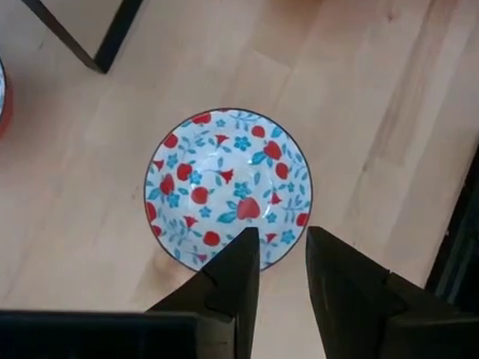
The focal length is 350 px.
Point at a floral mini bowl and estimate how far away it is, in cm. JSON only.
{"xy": [228, 176], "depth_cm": 29.5}
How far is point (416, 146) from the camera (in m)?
0.323
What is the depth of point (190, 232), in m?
0.276
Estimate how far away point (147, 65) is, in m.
0.306
